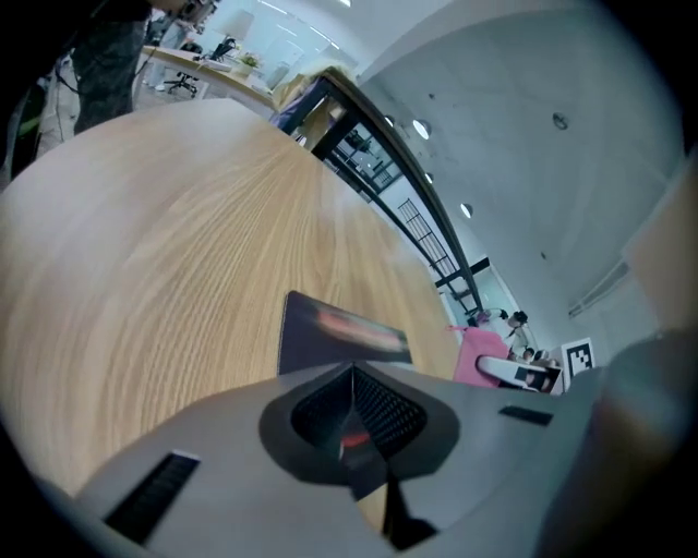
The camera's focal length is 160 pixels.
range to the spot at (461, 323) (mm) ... 1278
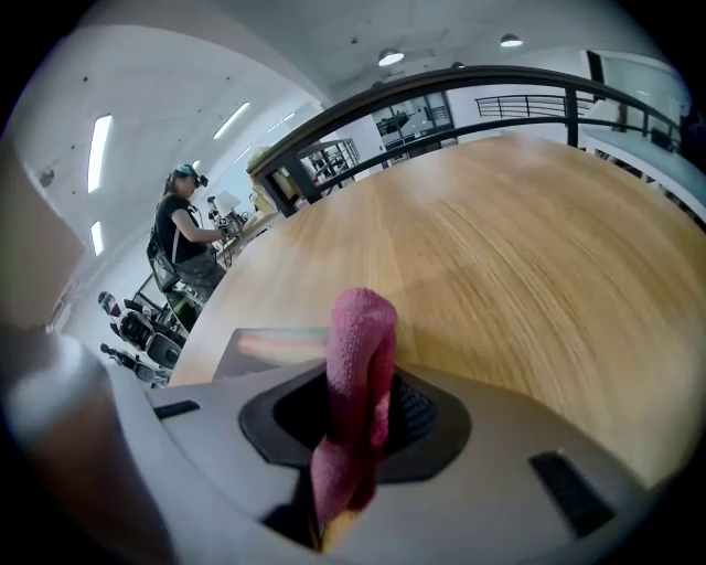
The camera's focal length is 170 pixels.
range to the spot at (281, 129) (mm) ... 3522
